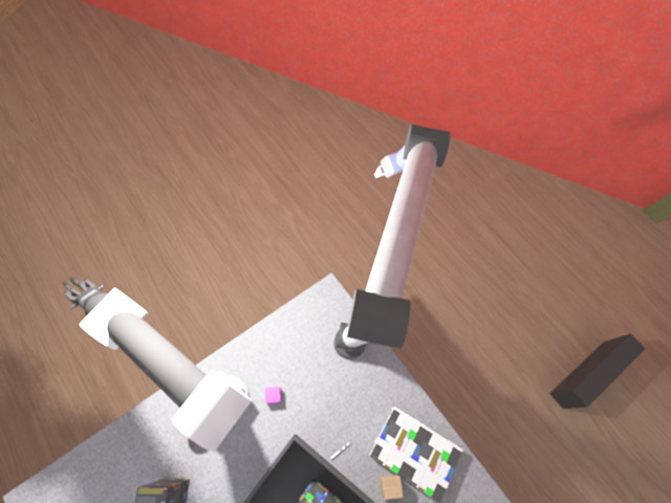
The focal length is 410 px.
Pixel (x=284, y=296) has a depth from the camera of 2.2 m.
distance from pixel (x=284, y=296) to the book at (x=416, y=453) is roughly 1.2 m
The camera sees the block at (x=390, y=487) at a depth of 1.1 m.
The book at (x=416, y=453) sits 1.2 m from the camera.
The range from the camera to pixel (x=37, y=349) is 2.0 m.
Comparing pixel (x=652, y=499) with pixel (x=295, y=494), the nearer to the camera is pixel (x=295, y=494).
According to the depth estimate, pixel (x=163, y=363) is 0.8 m from the camera.
